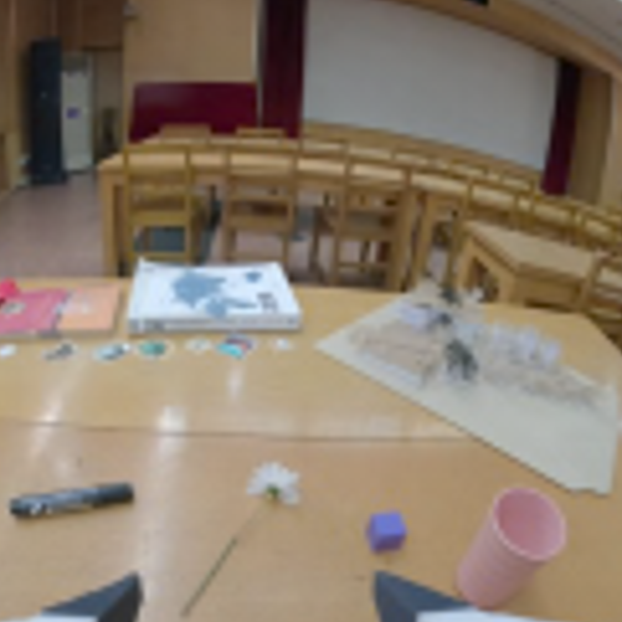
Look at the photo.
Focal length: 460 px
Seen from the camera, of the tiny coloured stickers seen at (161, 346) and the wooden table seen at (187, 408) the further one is the tiny coloured stickers.
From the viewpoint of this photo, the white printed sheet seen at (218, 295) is 30 inches away.
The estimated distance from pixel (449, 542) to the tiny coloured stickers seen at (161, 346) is 19 inches.
